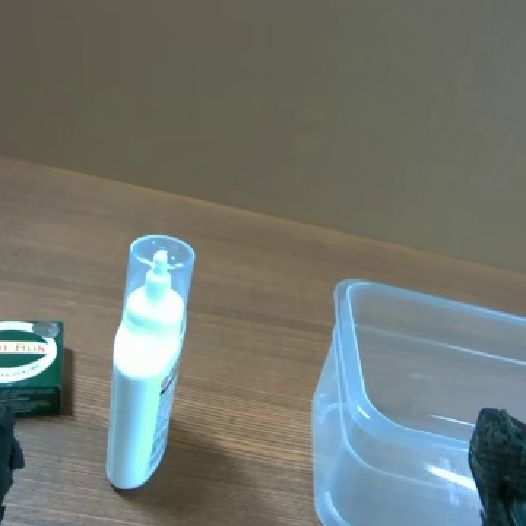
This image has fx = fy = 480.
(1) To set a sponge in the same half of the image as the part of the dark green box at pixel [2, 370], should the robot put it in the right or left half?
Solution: left
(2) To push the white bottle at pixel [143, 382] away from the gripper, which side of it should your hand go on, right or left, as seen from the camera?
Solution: right
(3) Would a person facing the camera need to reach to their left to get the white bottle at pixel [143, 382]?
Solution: no
